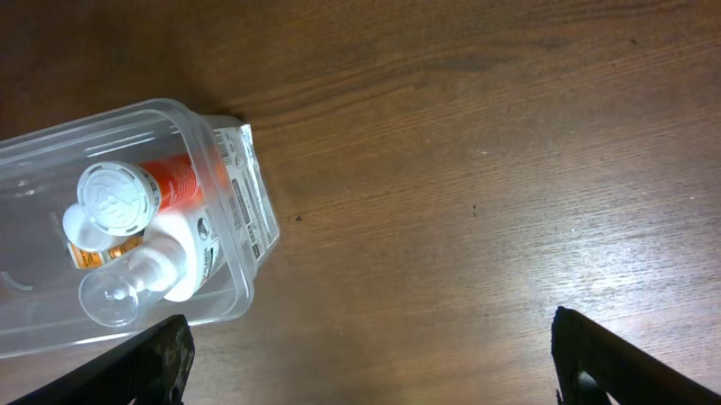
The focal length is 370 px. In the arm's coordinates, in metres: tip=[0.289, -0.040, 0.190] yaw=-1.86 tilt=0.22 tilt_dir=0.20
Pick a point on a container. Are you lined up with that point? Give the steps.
Container: at (51, 277)
Going straight down, the gripper lands at: (384, 186)
Offset right in the image ≈ -0.318 m
Offset up in the image ≈ -0.100 m
Image right, in the arm's axes = (cos(yaw), sin(yaw)) = (cos(-1.86), sin(-1.86)) = (-0.285, -0.958)
Image up, in the arm's axes = (-sin(yaw), cos(yaw)) = (0.958, -0.285)
Move = offset right × image right + offset up × image up = -0.318 × (-0.285, -0.958) + (-0.100) × (0.958, -0.285) = (-0.005, 0.333) m
Goal = tip + move = (0.289, -0.040) + (-0.005, 0.333) = (0.284, 0.293) m
Length of the move = √((-0.005)² + 0.333²) = 0.333 m
Lined up (within 0.02 m)? 0.333 ≥ 0.02, so no
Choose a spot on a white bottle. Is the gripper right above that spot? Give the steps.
White bottle: at (169, 266)
Going straight down, the gripper lands at: (384, 186)
Offset right in the image ≈ -0.112 m
Offset up in the image ≈ -0.026 m
Image right, in the arm's axes = (cos(yaw), sin(yaw)) = (cos(-1.86), sin(-1.86)) = (-0.285, -0.958)
Image up, in the arm's axes = (-sin(yaw), cos(yaw)) = (0.958, -0.285)
Move = offset right × image right + offset up × image up = -0.112 × (-0.285, -0.958) + (-0.026) × (0.958, -0.285) = (0.007, 0.115) m
Goal = tip + move = (0.289, -0.040) + (0.007, 0.115) = (0.296, 0.075) m
Length of the move = √(0.007² + 0.115²) = 0.115 m
Lined up (within 0.02 m)? 0.115 ≥ 0.02, so no
